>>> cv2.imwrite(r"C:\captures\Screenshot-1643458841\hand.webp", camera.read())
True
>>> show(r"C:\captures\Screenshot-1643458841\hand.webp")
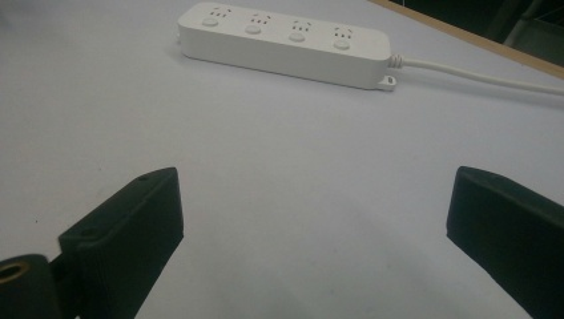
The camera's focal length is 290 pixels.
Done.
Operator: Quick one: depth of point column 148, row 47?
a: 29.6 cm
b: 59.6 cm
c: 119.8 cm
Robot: a: 29.6 cm
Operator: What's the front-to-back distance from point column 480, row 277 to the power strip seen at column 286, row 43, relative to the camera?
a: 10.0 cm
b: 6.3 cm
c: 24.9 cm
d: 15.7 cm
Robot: a: 10.0 cm
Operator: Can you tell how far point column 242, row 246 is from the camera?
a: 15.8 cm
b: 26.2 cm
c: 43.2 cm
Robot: a: 15.8 cm
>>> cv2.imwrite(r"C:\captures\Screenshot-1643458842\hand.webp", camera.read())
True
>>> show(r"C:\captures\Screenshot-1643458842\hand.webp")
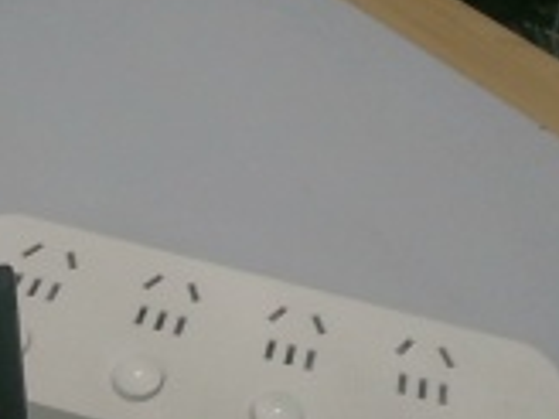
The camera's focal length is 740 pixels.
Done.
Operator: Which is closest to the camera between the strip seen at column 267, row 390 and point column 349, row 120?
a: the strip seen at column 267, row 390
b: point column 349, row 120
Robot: a: the strip seen at column 267, row 390
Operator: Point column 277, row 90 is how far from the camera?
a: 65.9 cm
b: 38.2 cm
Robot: b: 38.2 cm
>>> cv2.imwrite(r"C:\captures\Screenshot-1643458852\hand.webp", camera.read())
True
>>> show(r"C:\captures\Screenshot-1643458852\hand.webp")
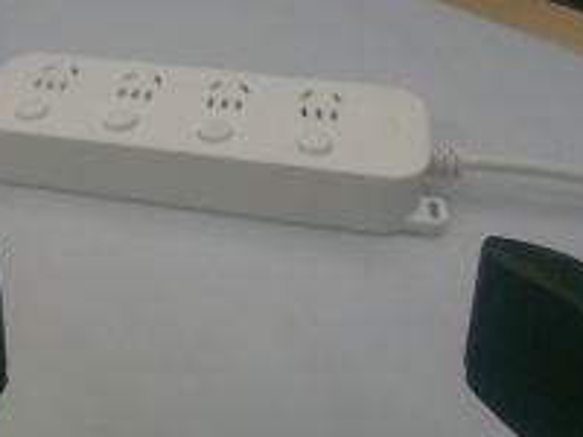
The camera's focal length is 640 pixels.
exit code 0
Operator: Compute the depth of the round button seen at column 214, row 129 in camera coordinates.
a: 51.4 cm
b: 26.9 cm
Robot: b: 26.9 cm
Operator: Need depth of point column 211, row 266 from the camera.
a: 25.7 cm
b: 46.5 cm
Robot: a: 25.7 cm
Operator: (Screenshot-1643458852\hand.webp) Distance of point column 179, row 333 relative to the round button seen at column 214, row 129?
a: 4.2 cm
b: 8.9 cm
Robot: b: 8.9 cm
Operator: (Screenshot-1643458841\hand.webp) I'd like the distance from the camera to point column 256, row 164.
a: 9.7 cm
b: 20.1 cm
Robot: b: 20.1 cm
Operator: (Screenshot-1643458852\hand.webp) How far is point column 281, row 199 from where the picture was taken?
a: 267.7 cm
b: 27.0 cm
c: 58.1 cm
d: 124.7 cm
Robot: b: 27.0 cm
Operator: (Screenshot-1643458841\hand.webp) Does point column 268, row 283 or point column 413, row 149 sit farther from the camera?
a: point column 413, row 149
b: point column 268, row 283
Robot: a: point column 413, row 149
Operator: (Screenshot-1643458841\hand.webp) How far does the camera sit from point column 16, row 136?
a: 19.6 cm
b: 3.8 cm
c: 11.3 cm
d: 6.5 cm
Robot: a: 19.6 cm
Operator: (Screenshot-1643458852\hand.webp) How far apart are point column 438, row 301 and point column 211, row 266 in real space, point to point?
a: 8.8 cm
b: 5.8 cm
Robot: a: 8.8 cm
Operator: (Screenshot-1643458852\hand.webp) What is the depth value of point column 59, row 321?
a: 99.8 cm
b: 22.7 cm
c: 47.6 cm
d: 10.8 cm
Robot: b: 22.7 cm
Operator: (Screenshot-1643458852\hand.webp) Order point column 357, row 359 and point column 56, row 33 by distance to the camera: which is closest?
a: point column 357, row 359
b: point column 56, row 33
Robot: a: point column 357, row 359
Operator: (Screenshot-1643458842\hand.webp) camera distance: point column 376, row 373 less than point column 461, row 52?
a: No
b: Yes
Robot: b: Yes
